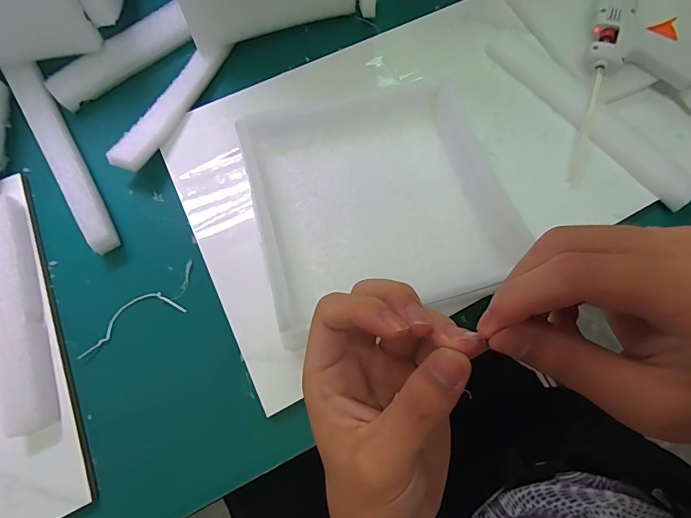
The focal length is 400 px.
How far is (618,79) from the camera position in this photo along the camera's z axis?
366 millimetres

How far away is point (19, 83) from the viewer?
0.42 m

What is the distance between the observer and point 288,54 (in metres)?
0.45

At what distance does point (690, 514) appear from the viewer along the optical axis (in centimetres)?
35.5

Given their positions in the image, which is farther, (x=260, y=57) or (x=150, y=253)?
(x=260, y=57)

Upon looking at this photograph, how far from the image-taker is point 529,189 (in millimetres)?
358

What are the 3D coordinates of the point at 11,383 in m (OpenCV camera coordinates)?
(-0.242, 0.089, 0.317)

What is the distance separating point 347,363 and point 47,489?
269mm

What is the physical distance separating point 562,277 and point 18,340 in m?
0.38

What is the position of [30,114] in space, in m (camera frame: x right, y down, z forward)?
(-0.306, -0.143, 0.408)

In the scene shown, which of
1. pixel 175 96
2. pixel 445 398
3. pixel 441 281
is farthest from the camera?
pixel 175 96

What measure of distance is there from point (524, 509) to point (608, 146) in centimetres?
35.8

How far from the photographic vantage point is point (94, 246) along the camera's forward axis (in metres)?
0.36

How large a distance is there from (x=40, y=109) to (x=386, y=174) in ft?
1.15

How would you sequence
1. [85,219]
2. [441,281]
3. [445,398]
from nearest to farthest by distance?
[445,398], [441,281], [85,219]

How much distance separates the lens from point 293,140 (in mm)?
360

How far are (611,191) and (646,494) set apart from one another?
0.29 metres

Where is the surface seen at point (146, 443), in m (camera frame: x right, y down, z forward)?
(-0.149, 0.139, 0.326)

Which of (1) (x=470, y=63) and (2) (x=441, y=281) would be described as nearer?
(2) (x=441, y=281)

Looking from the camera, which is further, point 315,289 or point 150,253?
point 150,253

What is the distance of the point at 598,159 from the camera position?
365 millimetres

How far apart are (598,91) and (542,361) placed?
13.60 inches

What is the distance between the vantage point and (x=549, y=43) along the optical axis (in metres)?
0.40
